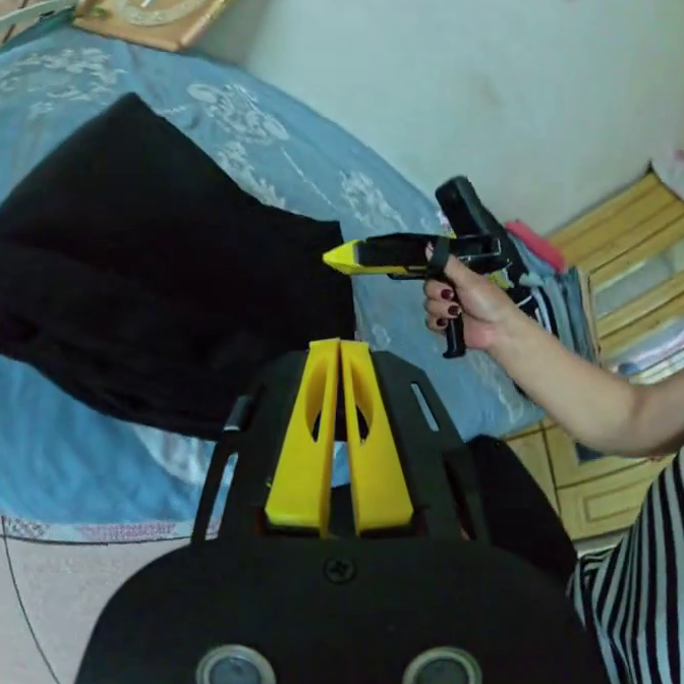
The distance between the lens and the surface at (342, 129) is 1028 millimetres.
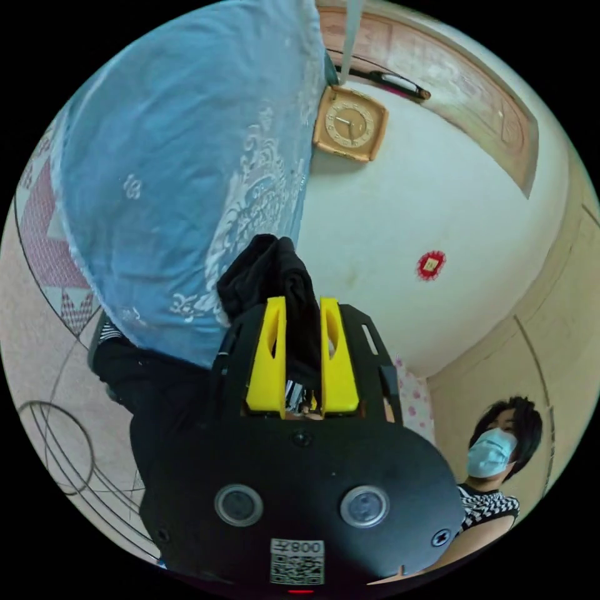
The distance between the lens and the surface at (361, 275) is 1745 millimetres.
